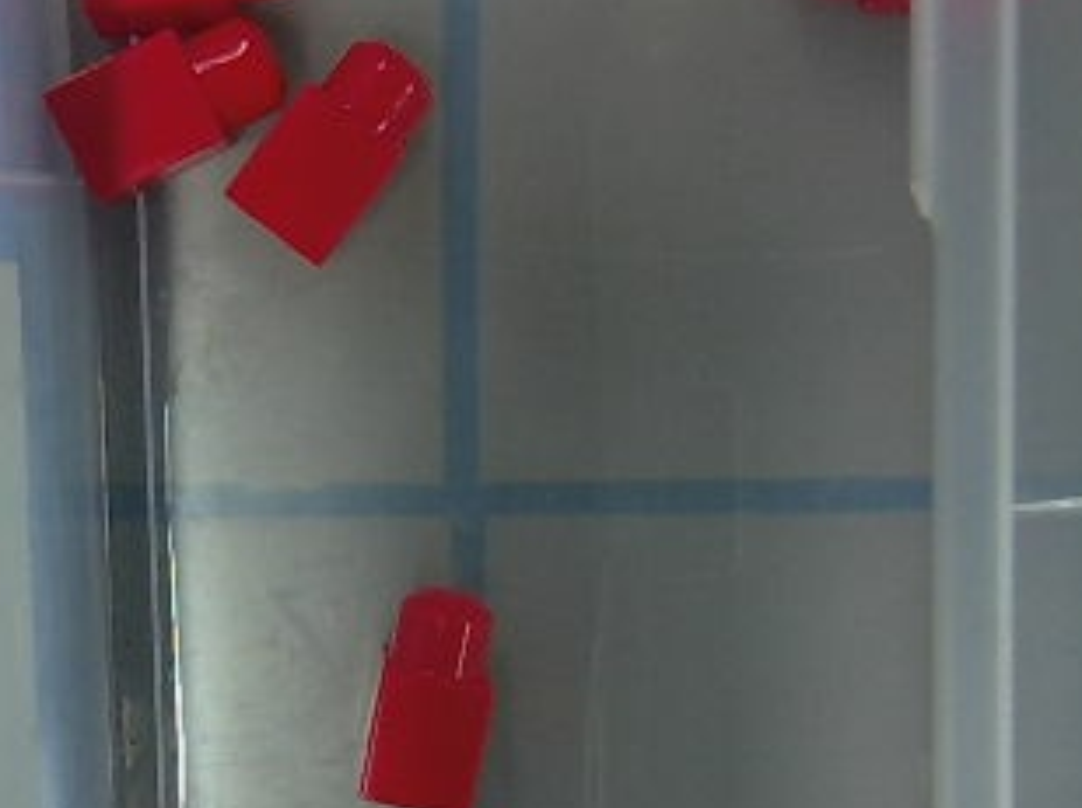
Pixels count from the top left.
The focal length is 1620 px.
Is the width of the red block located at (323, 162) under 5 cm? Write 1 for yes and 0 for no.
=> 1
Say right or left: which way should the red block located at (323, 162) move to be centred horizontally in this photo?
=> right
